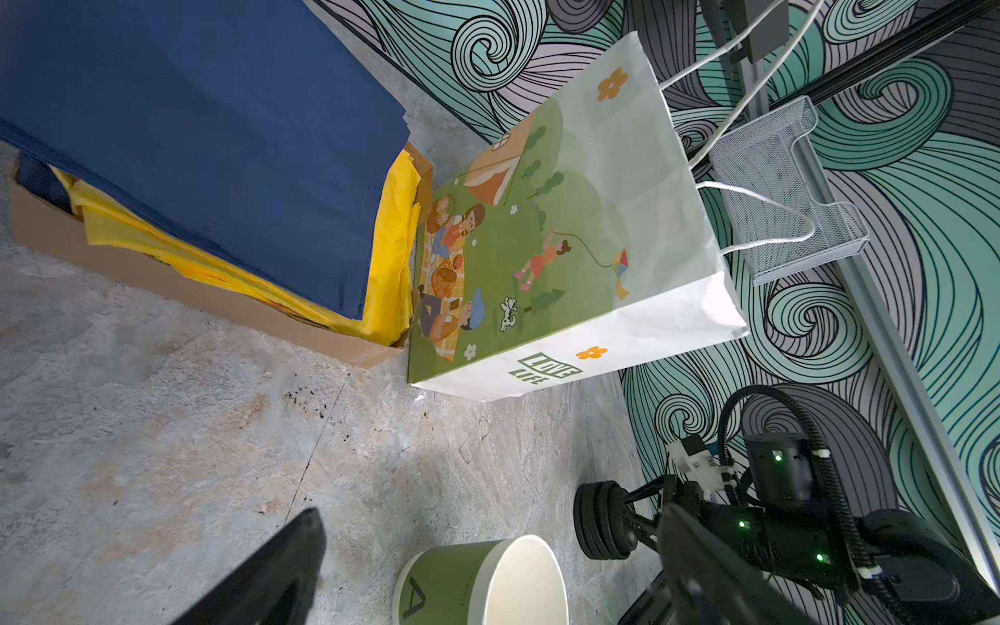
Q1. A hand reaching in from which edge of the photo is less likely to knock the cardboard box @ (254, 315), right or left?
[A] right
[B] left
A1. [A]

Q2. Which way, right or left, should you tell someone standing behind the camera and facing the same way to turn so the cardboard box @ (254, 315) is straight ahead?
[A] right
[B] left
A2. [B]

